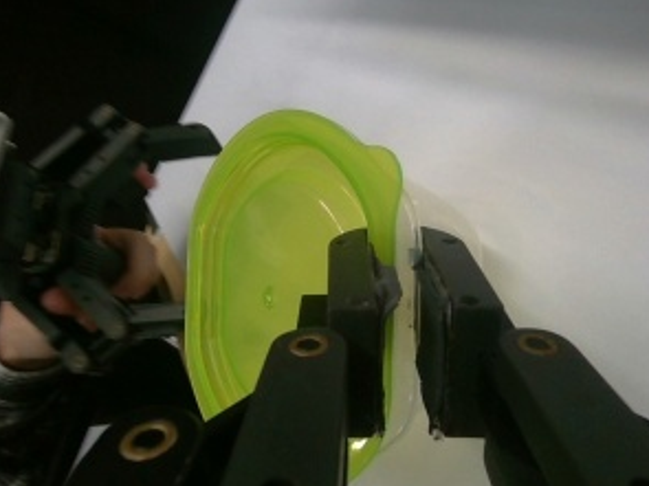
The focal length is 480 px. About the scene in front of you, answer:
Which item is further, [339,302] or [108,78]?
[108,78]

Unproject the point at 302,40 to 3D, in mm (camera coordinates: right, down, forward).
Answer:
(-15, -139, 327)

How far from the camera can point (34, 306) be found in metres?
0.25

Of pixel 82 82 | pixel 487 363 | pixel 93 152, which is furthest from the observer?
pixel 82 82

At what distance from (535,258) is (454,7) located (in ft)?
0.44

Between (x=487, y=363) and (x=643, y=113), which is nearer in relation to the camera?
(x=487, y=363)

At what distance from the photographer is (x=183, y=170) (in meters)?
0.42

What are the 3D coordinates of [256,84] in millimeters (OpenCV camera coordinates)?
(-50, -119, 361)

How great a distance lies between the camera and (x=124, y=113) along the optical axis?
3.623 ft

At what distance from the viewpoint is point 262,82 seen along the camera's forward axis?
0.35 m

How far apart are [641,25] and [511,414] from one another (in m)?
0.15

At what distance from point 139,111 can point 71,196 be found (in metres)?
0.95

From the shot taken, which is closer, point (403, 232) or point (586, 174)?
point (403, 232)

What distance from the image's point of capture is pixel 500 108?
0.18m

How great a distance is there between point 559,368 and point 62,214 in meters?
0.26

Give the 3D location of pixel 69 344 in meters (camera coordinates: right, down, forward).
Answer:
(-0.125, 0.050, 0.241)

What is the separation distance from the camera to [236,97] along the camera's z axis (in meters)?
0.38

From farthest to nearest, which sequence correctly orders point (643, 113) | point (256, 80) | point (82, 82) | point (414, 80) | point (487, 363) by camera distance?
point (82, 82), point (256, 80), point (414, 80), point (643, 113), point (487, 363)

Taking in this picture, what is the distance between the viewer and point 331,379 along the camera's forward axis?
0.07 m

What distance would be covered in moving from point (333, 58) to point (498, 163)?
0.15m

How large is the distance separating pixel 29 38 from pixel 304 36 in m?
0.89

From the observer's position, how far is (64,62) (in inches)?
39.76

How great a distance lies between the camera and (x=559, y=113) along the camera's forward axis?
162 millimetres
